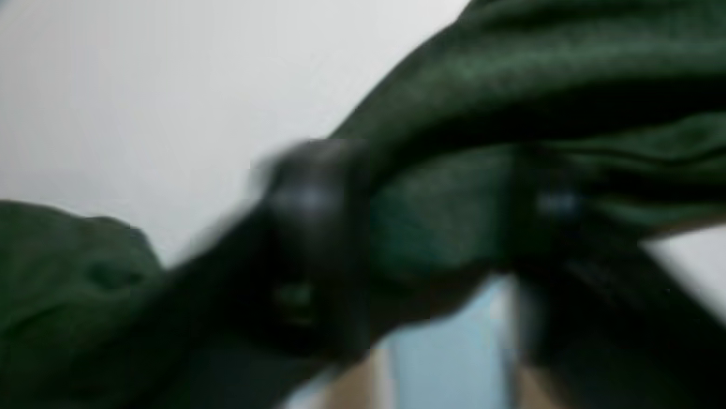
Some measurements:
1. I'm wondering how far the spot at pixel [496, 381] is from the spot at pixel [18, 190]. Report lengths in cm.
approximately 21.4 centimetres
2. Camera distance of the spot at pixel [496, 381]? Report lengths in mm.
approximately 115 millimetres
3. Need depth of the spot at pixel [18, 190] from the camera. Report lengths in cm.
approximately 23.3 centimetres
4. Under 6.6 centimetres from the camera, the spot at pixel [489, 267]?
no
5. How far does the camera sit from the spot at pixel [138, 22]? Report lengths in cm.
approximately 20.9 centimetres
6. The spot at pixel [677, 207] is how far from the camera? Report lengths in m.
approximately 0.089 metres
